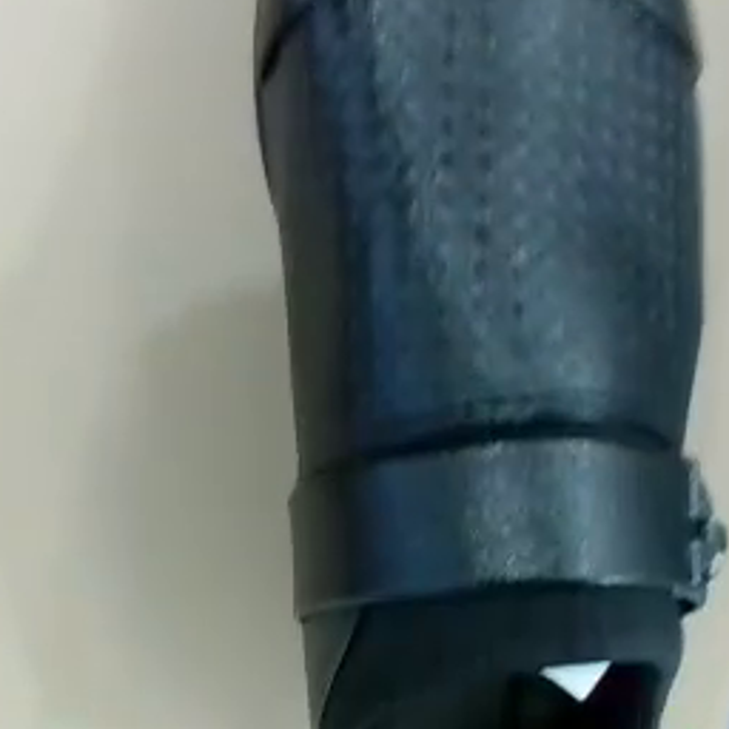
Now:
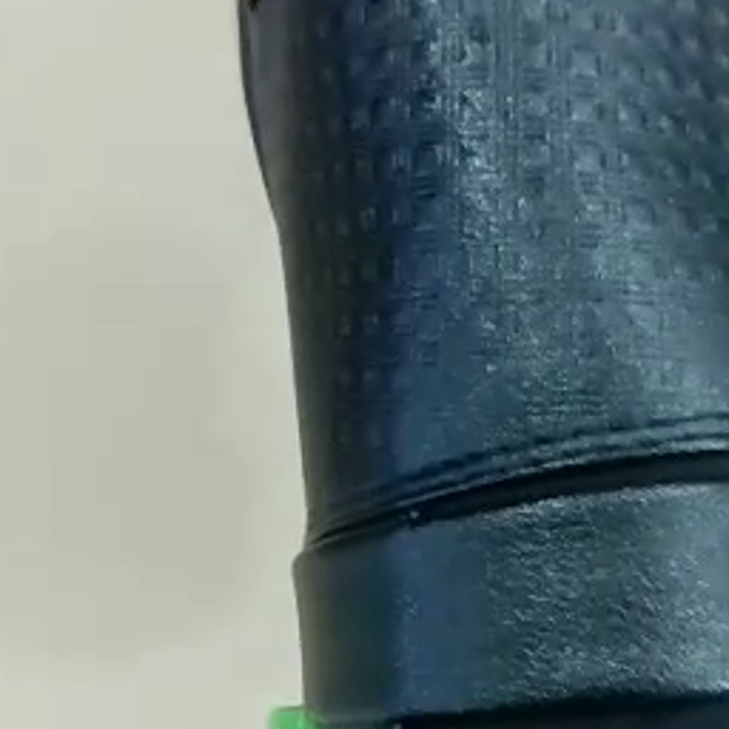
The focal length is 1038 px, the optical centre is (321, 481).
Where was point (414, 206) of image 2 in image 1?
moved
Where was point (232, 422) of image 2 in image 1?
[42, 671]
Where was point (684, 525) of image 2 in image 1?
moved
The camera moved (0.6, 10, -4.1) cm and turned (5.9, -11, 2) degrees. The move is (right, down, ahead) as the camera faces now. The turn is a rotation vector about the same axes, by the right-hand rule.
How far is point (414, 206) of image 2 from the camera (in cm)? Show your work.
In image 1: it moved, so can't triangulate
Depth: about 9.4 cm
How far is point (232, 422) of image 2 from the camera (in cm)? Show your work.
In image 1: (42, 671)
Lens distortion: too large to triangulate
Depth: about 31.8 cm
